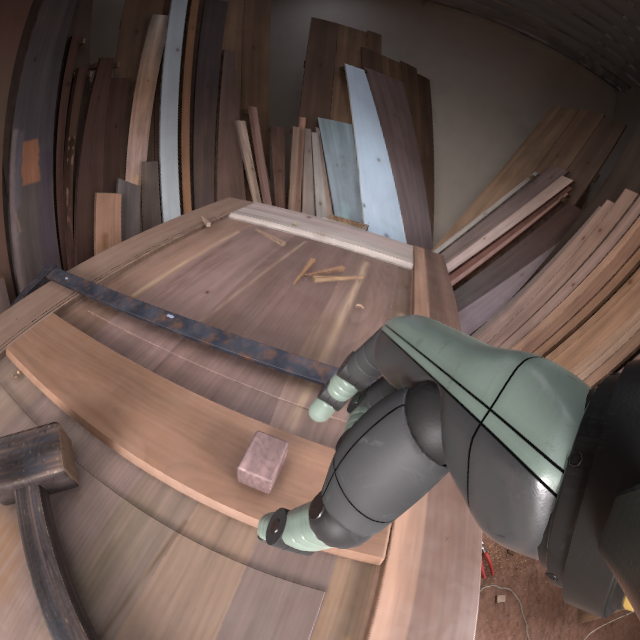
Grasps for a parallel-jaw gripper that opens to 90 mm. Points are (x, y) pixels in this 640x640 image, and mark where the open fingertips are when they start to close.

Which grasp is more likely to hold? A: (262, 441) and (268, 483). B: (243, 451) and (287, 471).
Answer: B

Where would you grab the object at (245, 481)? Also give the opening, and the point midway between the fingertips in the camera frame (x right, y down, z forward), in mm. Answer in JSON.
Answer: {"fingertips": [[236, 456], [289, 477]], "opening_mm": 58, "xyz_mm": [-58, 149, 281]}

